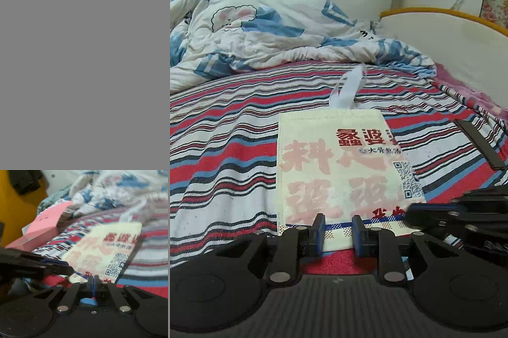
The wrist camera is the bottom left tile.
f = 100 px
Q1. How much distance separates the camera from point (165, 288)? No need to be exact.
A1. ~0.11m

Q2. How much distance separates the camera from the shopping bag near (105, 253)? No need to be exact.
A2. ~0.20m

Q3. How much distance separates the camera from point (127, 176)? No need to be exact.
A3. ~0.59m

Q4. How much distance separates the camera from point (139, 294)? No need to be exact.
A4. ~0.07m

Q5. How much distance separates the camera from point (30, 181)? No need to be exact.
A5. ~1.13m

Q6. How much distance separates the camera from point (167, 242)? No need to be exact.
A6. ~0.16m

